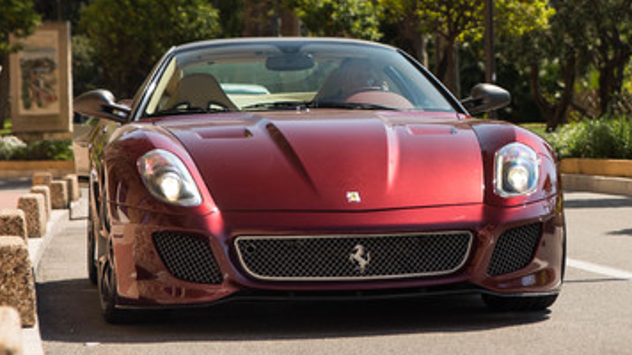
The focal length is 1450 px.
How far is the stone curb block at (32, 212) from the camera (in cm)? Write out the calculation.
Edge pixels: (28, 192), (37, 238)
Actual size ≈ 41.3 cm
Apparent size = sqrt((37 - 28)^2 + (238 - 192)^2) = 47 px
Depth = focal length * actual size / apparent size = 1450 * 41.3 / 47 = 1274.1 cm
